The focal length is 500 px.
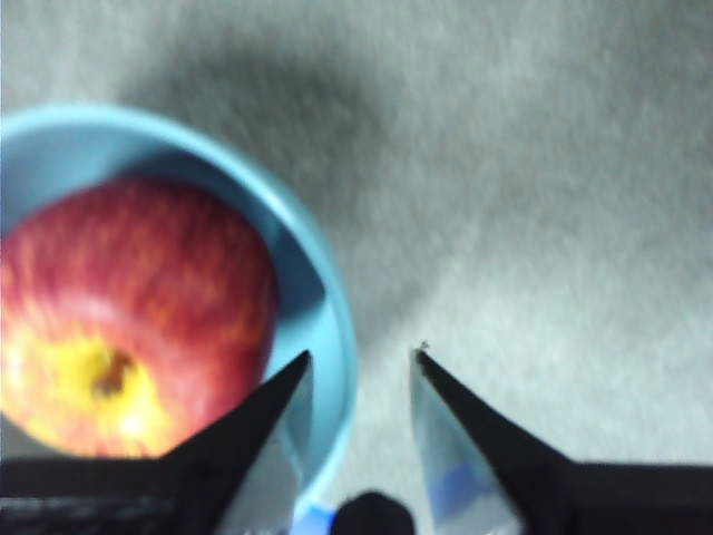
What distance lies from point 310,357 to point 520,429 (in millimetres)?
54

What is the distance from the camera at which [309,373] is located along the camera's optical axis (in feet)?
0.375

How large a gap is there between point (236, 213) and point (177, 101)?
0.154 ft

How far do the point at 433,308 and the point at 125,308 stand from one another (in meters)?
0.099

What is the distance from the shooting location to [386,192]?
0.163m

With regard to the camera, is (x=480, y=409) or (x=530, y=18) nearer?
(x=480, y=409)

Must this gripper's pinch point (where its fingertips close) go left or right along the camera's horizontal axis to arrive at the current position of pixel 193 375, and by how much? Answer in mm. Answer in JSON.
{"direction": "left", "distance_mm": 41}

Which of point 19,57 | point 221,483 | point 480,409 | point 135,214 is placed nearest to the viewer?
point 221,483

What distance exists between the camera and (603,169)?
152mm

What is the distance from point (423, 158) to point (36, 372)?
4.72 inches

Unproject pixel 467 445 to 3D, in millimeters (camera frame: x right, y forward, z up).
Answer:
(16, 79, -28)

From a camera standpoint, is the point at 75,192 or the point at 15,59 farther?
the point at 15,59

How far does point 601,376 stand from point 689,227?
2.20 inches

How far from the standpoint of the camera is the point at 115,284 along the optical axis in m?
0.113

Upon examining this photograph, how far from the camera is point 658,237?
0.513 feet

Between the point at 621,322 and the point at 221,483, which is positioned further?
the point at 621,322

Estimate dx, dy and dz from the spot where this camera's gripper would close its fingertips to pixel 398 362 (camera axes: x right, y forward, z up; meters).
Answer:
(0.012, 0.048, -0.009)

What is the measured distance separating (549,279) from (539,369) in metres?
0.033

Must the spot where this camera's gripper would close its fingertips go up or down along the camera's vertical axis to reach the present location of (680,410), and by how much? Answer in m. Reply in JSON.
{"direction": "down", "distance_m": 0.024}

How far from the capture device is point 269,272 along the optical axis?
0.467ft

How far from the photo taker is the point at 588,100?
0.482 ft

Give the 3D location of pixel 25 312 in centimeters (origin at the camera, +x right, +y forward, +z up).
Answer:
(-7.7, 11.5, -1.1)

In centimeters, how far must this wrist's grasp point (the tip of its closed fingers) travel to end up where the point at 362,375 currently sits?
2.0

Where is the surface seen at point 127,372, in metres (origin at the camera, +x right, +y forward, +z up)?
(-0.060, 0.127, -0.027)

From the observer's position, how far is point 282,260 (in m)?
0.155

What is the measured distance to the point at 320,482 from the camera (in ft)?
0.239

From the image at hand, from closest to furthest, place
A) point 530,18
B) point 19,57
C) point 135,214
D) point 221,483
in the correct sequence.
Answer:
point 221,483, point 135,214, point 530,18, point 19,57
